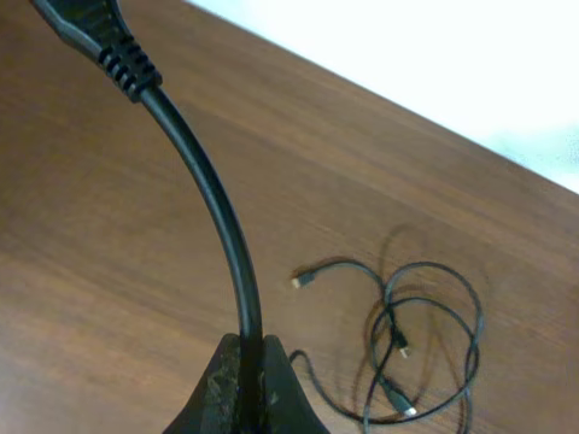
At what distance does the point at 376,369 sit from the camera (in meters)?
0.51

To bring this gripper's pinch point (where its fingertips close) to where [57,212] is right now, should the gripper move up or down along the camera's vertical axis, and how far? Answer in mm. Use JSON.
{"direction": "up", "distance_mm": 39}

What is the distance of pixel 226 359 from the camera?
0.08m

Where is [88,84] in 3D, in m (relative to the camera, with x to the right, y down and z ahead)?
(-0.267, -0.175, 0.497)

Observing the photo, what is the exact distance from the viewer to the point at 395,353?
0.52m

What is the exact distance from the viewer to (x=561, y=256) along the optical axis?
63.1 centimetres

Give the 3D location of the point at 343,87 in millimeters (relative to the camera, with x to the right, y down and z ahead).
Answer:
(79, -196, 598)

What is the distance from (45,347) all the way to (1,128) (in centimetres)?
27.3

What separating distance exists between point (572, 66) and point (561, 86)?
0.03 m

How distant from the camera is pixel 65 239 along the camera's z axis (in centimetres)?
44.7

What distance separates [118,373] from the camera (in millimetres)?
431

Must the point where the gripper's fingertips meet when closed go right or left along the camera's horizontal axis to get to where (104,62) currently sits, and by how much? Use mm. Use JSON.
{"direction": "left", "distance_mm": 31}

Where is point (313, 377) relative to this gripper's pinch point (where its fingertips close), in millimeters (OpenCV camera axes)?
(37, 166, 393)

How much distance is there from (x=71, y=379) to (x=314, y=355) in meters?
0.28

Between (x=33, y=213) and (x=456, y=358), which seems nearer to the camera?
(x=33, y=213)

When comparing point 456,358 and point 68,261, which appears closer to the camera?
point 68,261

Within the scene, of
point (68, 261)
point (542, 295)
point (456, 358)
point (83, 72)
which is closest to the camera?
point (68, 261)

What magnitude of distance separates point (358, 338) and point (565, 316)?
330mm

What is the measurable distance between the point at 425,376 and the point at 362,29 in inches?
18.12

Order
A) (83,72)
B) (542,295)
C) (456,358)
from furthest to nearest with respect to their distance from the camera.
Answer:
(542,295) → (456,358) → (83,72)

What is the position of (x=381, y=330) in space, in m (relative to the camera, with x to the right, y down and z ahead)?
(0.120, 0.150, 0.526)

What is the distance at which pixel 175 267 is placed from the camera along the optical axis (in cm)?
47.4

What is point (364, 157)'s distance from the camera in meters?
0.58

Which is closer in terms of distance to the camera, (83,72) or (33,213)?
(33,213)

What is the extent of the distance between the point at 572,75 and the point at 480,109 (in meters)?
0.11

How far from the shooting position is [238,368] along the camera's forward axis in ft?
0.24

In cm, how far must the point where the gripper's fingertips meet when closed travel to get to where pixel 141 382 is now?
40.8
